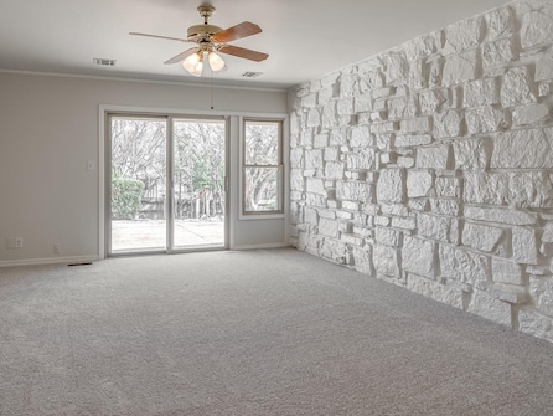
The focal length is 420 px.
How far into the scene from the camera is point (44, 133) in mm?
5017

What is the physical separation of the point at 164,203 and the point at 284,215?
1881mm

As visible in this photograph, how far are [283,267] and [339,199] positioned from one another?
111 centimetres

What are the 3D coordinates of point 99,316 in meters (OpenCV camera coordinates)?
(-1.46, 0.88, 3.36)

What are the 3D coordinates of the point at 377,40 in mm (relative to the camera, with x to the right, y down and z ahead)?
(986, -1660, 4122)

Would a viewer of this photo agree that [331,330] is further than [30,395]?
Yes

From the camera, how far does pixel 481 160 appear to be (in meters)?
3.49

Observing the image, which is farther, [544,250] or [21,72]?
[21,72]

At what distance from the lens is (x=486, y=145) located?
3448 mm

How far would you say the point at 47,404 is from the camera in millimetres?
2091

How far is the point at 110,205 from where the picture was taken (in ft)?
18.2

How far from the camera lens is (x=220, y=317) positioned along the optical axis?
3.44m

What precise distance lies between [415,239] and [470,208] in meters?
0.71

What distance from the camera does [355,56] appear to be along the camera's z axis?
15.4ft

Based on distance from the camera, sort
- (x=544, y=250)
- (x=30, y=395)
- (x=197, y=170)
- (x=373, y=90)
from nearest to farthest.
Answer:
(x=30, y=395)
(x=544, y=250)
(x=373, y=90)
(x=197, y=170)

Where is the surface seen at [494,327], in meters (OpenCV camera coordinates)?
(1.62, 0.88, 3.40)

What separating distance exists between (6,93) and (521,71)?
5.40m

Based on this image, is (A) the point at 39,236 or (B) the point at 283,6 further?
(A) the point at 39,236

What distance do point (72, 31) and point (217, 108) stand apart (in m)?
2.66

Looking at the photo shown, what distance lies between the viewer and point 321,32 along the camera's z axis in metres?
3.84

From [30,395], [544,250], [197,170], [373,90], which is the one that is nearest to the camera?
[30,395]

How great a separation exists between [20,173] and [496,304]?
17.2 feet

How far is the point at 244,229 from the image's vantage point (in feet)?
20.8
